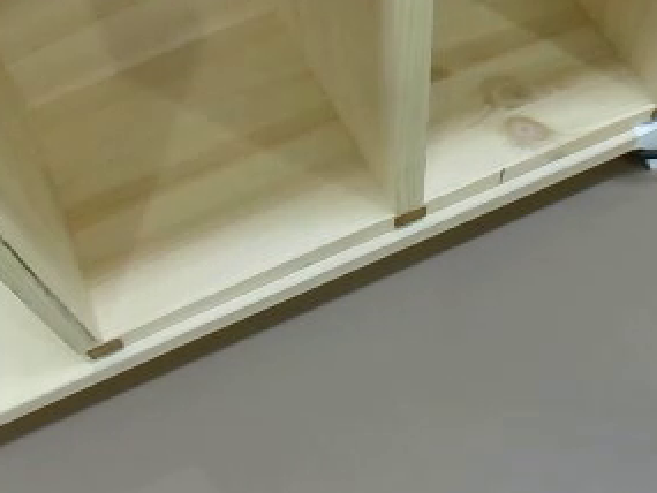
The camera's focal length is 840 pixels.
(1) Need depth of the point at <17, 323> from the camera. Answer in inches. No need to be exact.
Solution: ~19 inches
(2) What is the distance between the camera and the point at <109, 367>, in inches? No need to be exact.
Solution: ~18 inches
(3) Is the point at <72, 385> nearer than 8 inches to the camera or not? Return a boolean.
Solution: false
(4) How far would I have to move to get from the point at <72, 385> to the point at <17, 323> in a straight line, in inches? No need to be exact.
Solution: ~2 inches
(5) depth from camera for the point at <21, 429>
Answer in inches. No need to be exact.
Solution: ~20 inches
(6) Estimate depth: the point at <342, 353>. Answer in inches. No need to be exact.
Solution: ~20 inches
